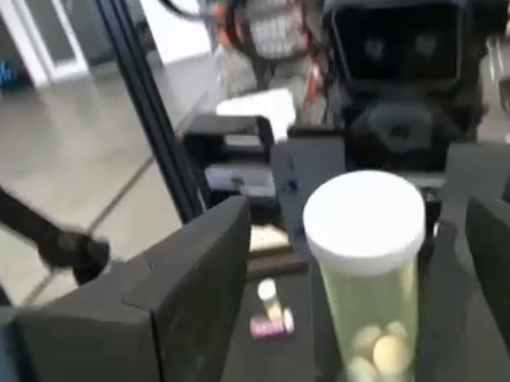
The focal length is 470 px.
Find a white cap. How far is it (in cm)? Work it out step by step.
Pixel: (365, 207)
Edges: (304, 223), (423, 223)
Size in pixels = 423 - 304 = 119 px
True size ≈ 2.8 cm
Distance from the camera = focal length × true size / size in pixels = 470 × 2.8 / 119 = 11.1 cm
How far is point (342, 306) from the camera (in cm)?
11.5
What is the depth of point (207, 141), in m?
0.199
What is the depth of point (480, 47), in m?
0.171
